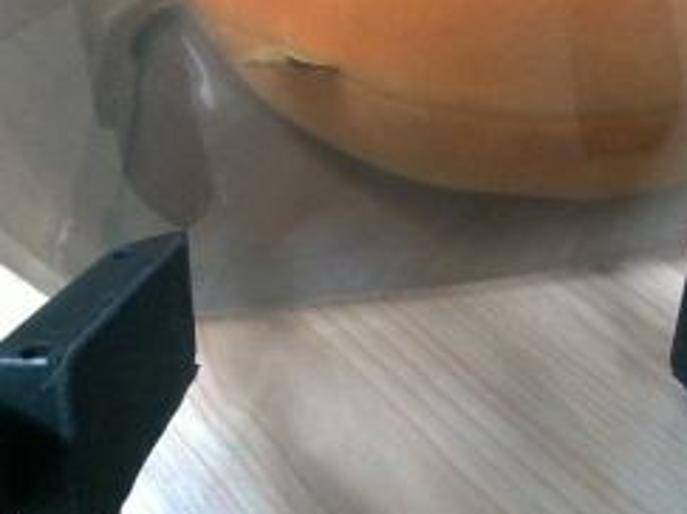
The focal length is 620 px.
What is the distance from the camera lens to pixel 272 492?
116 mm

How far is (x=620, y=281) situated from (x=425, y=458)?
5.8cm

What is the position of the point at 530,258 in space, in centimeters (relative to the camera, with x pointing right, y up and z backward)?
(4.0, 0.0, -13.1)

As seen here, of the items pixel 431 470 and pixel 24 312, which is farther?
pixel 24 312

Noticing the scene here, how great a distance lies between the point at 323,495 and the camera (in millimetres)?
115

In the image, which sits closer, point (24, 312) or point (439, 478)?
point (439, 478)

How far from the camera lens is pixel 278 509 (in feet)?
0.38

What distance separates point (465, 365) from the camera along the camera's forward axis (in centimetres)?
12.5

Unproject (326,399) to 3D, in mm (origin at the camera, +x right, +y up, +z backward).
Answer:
(-3, -29, -124)

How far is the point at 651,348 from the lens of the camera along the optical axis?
4.83 inches

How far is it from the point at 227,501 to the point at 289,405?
0.02m

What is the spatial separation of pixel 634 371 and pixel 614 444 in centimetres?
1.6

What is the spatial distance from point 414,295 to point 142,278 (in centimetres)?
7.1

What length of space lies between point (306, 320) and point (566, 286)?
5.7cm

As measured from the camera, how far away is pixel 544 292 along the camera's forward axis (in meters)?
0.13

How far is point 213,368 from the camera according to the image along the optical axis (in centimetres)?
13.0

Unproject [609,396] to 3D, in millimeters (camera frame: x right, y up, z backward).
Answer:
(52, -27, -119)

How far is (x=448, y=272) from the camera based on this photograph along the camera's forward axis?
13.3 centimetres

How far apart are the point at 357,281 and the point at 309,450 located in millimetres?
36

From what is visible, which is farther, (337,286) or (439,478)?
(337,286)

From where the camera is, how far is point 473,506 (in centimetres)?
11.1
